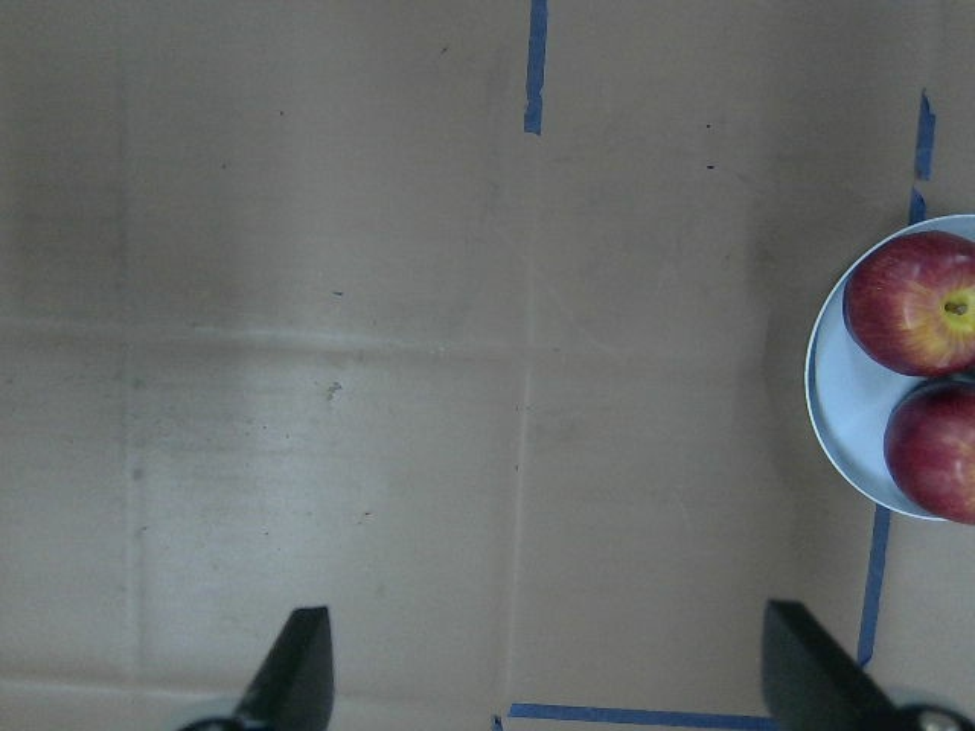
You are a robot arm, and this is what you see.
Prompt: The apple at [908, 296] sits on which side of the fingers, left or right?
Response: Right, judging by the image.

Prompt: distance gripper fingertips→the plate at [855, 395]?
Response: Something like 0.345 meters.

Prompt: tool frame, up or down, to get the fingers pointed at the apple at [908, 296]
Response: It's up in the gripper's frame.

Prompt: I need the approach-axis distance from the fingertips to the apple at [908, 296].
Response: 0.214 meters.

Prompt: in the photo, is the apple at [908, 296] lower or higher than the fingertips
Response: In the photo, the apple at [908, 296] appears higher than the fingertips.

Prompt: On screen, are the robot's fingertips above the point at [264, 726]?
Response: Yes.

